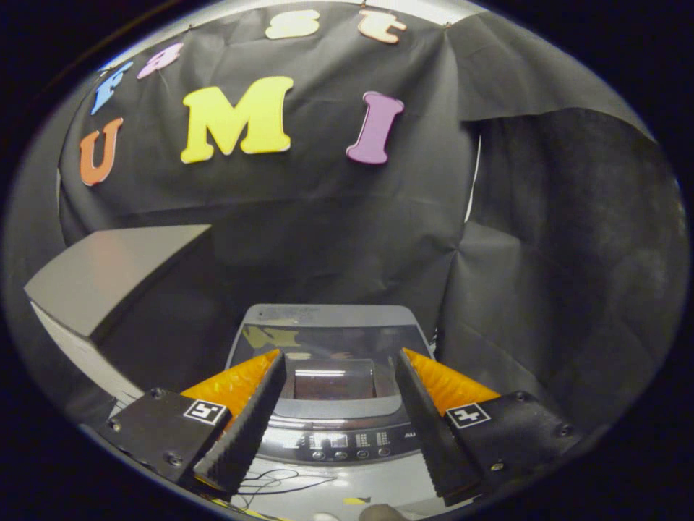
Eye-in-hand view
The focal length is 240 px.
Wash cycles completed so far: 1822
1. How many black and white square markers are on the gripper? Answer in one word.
Two
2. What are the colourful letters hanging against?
A black cloth backdrop
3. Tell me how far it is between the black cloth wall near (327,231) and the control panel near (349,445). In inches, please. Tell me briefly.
Around 28.4in, point to point.
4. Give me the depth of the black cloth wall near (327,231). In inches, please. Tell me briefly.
32.4in.
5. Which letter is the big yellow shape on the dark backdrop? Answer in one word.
M
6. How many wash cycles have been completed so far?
So far, 1822 wash cycles have been completed.
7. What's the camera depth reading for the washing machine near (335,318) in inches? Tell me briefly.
Roughly 19.5in from the viewpoint.
